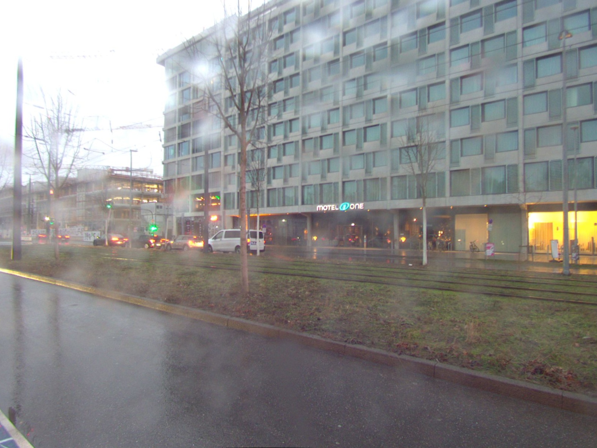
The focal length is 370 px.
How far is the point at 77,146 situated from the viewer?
1406 centimetres

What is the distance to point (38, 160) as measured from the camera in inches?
512

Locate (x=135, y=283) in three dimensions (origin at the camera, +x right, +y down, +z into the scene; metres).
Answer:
(-4.08, 1.45, 9.01)

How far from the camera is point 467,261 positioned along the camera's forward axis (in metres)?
28.5

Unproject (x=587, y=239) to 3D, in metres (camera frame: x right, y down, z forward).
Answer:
(23.10, 1.16, 31.73)

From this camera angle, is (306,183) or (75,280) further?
(306,183)

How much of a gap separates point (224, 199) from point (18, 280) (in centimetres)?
4492

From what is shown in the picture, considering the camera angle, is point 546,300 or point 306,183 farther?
point 306,183

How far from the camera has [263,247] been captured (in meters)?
26.9

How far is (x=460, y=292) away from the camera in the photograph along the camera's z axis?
8.37 m

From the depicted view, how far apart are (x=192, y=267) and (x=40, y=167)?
6577 millimetres

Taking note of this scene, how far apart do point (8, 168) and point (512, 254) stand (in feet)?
123

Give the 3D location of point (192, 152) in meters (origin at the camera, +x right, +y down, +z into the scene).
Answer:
(-18.41, -12.12, 63.41)

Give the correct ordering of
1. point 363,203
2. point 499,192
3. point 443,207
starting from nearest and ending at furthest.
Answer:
point 499,192 → point 443,207 → point 363,203

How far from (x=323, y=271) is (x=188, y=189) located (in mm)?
55188

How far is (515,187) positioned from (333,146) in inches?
741

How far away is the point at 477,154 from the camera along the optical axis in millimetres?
34838

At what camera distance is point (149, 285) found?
8.95 metres

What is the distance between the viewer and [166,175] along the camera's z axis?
2667 inches

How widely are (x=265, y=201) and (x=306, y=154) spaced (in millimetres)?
8396

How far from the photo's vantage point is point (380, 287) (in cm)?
883

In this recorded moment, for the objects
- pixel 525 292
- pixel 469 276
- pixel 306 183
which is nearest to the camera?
pixel 525 292

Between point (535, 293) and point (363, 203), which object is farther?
point (363, 203)
